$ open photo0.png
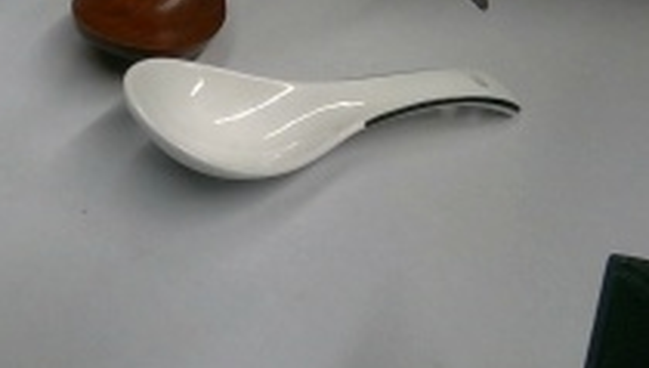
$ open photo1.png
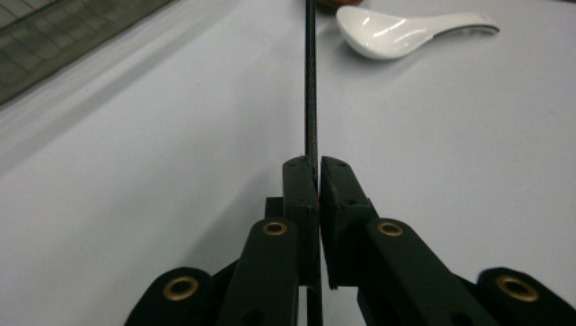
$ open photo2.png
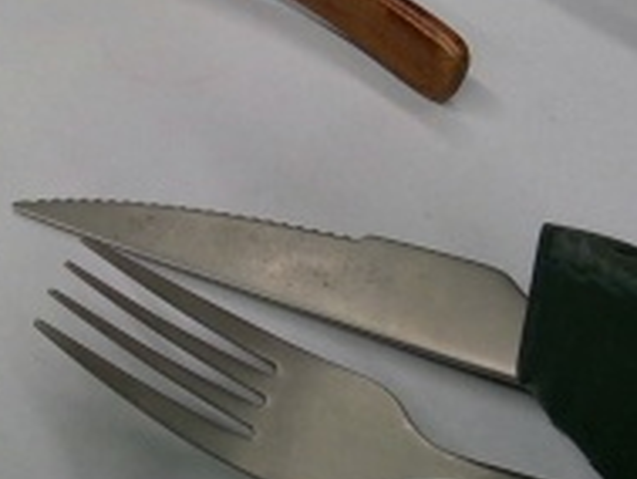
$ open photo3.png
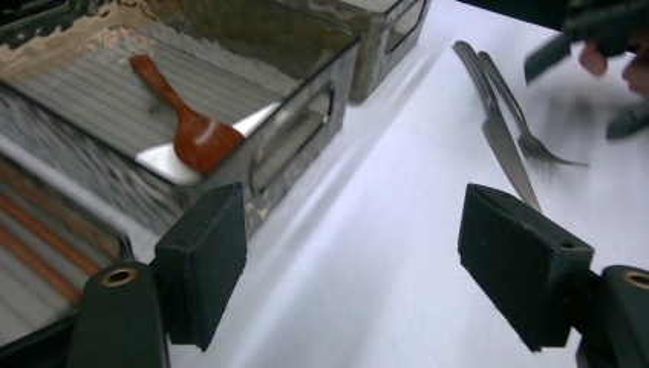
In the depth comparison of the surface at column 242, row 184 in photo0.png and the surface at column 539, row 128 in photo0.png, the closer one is the surface at column 242, row 184 in photo0.png.
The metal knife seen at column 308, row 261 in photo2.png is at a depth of 141 mm.
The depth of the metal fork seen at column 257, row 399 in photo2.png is 126 mm.
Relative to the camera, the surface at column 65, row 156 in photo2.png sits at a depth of 152 mm.
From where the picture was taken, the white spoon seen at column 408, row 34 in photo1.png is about 185 mm away.
